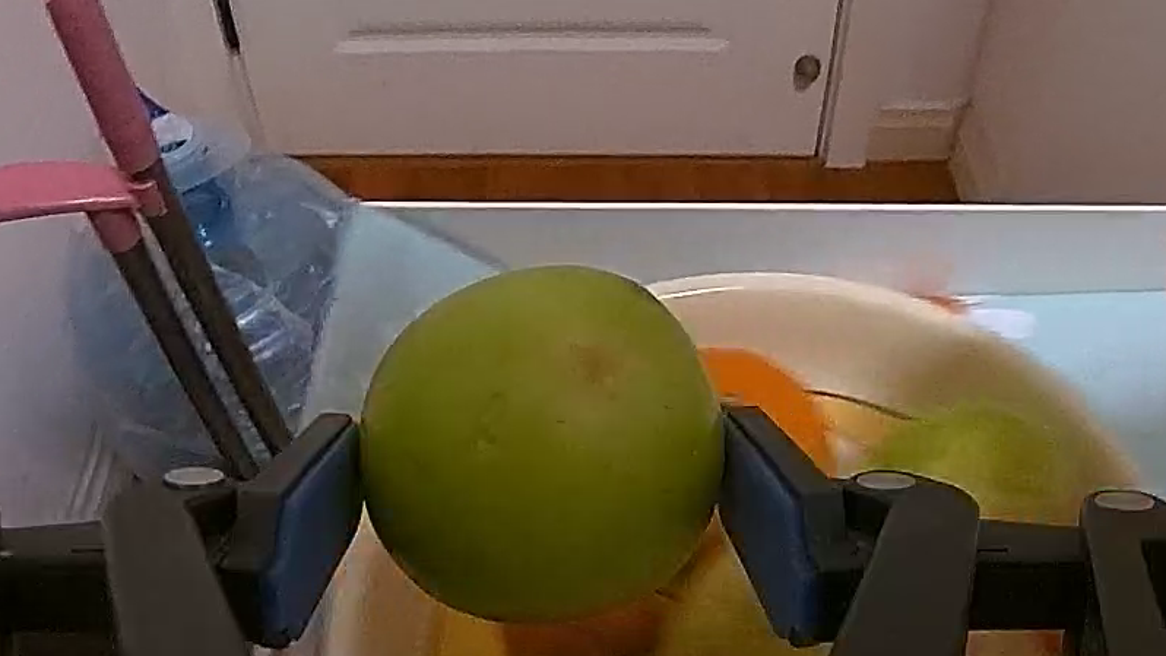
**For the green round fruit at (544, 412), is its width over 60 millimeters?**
no

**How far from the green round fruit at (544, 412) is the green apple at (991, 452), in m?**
Roughly 0.141 meters.

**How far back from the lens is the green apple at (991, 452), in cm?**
Maybe 22.1 centimeters.

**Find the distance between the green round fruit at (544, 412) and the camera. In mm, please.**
It's about 124 millimeters away.

